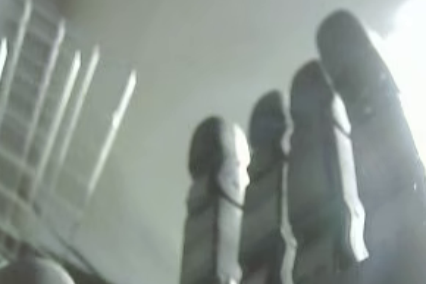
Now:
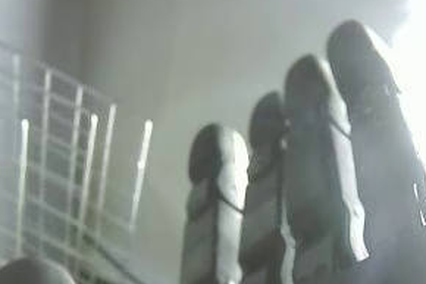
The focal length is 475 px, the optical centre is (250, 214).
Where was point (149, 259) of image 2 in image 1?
[92, 227]
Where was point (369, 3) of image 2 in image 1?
[360, 5]
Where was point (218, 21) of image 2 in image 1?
out of view
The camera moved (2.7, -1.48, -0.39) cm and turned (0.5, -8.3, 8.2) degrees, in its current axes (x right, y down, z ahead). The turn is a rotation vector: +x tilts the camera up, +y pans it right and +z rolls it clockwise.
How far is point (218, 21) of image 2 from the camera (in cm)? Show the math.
Same point in image 1: out of view, so can't triangulate
Depth ~ 42.7 cm
